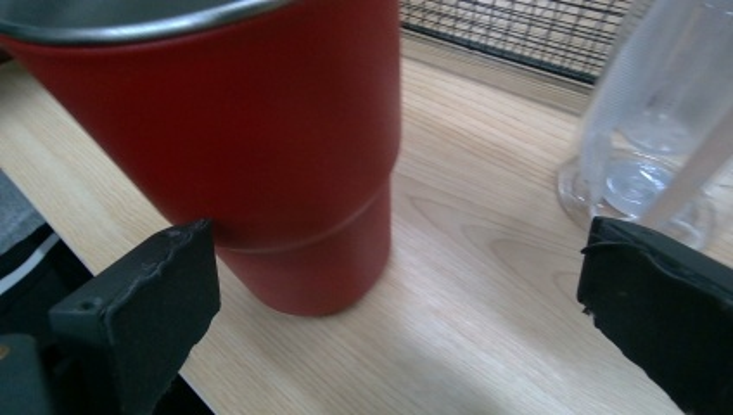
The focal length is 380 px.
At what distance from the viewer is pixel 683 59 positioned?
12.7 cm

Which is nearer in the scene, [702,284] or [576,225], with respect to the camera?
[702,284]

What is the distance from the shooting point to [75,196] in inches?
8.86

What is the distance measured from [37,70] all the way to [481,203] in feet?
0.56

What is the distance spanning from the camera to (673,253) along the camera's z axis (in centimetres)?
7.0

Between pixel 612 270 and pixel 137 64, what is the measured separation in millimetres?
98

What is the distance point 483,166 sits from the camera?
0.20 m

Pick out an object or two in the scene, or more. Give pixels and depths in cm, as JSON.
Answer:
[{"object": "basket", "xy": [519, 30], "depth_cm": 28.4}, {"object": "tumbler", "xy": [657, 121], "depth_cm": 14.4}, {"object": "cup", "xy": [260, 147], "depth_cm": 8.0}]

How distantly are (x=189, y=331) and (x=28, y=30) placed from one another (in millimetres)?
60

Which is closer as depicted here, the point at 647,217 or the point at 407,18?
the point at 647,217

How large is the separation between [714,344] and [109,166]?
0.29m

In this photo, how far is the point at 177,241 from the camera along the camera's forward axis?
0.247 ft

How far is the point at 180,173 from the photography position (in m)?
0.09

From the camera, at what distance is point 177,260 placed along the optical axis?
0.236 ft

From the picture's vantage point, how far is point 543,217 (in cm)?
18.1

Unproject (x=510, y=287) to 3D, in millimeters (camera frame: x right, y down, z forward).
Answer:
(62, 35, 161)

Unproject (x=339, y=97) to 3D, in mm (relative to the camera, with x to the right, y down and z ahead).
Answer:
(-6, -24, 81)

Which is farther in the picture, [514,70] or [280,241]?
[514,70]
